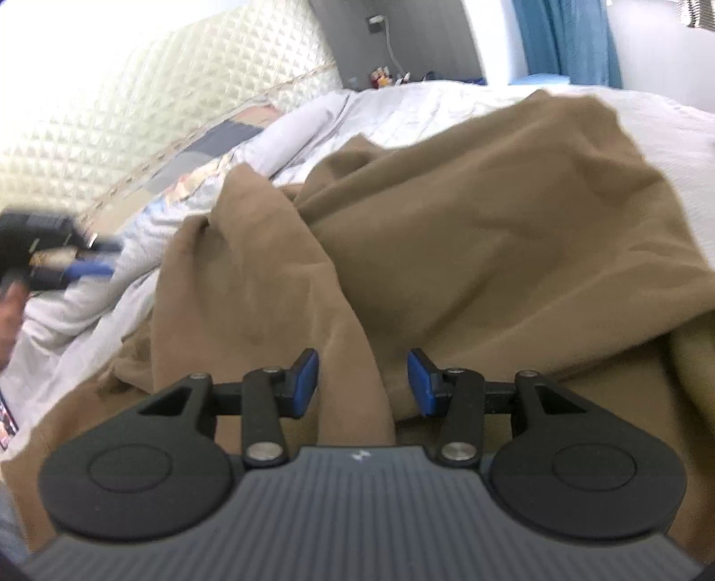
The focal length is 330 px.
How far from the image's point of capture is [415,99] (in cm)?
74.2

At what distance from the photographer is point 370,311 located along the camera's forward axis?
0.215m

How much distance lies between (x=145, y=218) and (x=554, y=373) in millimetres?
641

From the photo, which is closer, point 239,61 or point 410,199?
point 410,199

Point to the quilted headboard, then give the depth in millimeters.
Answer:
(157,112), 743 millimeters

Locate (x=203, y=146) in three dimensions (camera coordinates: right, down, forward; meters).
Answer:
(-0.451, -0.372, 0.799)

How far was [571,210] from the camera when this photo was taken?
177 millimetres

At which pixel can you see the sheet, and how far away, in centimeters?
(81, 304), 42.9 centimeters

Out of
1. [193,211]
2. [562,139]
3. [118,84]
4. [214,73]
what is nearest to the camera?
[562,139]

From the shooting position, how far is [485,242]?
0.192 metres

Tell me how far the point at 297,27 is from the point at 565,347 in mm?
1343

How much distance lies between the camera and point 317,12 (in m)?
1.026

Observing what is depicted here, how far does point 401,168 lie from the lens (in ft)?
0.811

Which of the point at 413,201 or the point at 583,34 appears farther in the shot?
the point at 583,34

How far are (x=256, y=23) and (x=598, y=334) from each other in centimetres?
127.7

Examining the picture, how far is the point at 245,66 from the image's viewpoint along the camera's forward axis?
89.1cm

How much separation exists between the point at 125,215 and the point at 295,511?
0.823 m

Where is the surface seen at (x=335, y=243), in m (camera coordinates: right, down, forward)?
(-0.021, -0.026, 0.238)

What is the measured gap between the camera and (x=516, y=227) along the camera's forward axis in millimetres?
186
